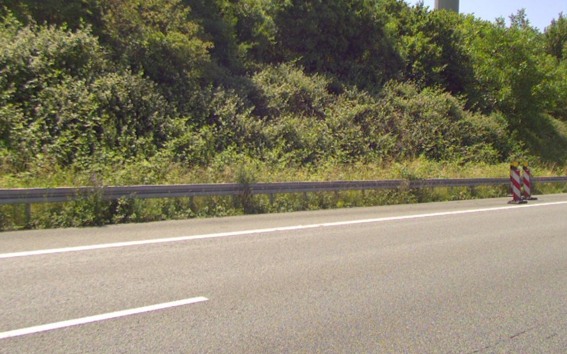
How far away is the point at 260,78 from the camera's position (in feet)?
77.3

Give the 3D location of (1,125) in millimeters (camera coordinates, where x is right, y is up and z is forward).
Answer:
(-7604, 1338, 14969)

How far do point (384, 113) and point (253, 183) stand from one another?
13513 mm

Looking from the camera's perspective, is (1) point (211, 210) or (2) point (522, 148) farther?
(2) point (522, 148)

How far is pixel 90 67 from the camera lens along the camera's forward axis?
18.0m

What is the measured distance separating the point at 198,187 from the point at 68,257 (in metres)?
6.32

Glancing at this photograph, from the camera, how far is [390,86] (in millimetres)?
30678

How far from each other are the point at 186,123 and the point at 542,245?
13082mm

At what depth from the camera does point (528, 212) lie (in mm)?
15984

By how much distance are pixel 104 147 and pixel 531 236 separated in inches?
454

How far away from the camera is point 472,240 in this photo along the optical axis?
33.2 ft

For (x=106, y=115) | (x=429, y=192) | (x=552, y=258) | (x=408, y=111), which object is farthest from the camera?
(x=408, y=111)

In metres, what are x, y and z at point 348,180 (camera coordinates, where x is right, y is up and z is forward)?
(2.11, -0.11, 17.95)

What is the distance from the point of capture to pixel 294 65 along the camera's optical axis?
2920cm

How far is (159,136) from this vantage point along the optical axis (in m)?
18.0

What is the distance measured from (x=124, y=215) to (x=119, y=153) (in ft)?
14.3

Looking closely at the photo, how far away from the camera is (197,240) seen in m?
9.90

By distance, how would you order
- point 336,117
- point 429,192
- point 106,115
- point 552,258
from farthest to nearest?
point 336,117
point 429,192
point 106,115
point 552,258

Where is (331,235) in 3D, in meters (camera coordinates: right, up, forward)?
(0.94, -1.09, 10.64)

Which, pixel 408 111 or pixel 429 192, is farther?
pixel 408 111

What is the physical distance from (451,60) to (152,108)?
25.0m

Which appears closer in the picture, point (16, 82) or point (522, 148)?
point (16, 82)

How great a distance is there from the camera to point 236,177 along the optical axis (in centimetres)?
1539
